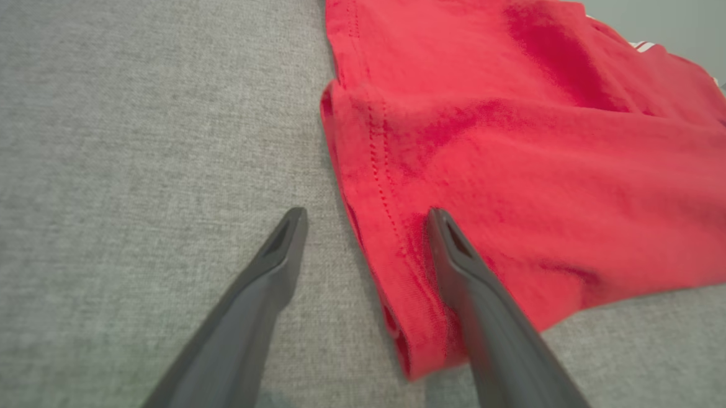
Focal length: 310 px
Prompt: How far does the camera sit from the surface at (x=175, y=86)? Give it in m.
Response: 0.110

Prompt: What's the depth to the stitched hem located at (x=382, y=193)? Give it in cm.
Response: 10.6

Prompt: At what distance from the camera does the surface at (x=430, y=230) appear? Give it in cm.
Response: 9.9

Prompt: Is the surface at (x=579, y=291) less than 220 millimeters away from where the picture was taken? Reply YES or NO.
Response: YES

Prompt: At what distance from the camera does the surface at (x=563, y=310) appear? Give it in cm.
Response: 10.2

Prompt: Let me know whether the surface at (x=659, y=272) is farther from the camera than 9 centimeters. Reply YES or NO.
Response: YES

